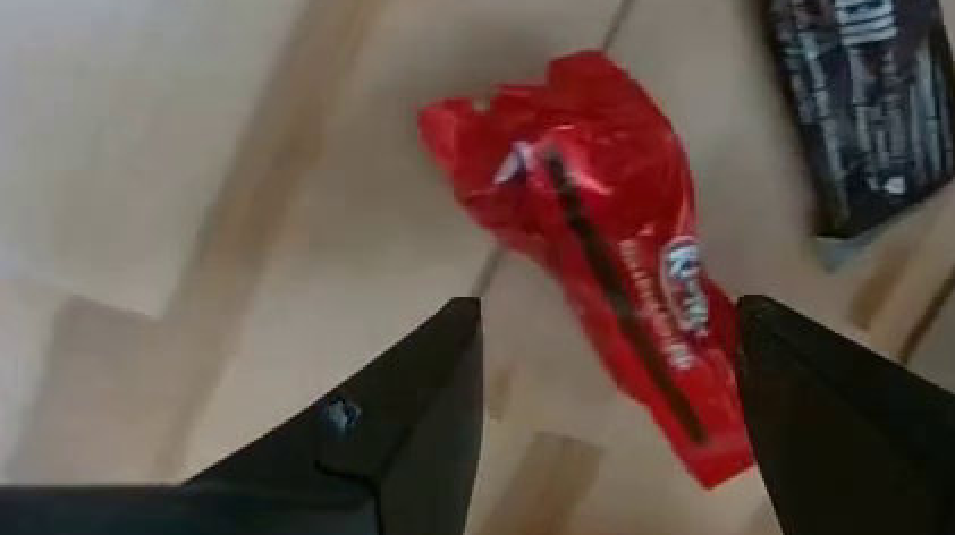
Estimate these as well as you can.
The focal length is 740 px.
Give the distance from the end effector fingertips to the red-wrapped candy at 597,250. It's 0.5 in.
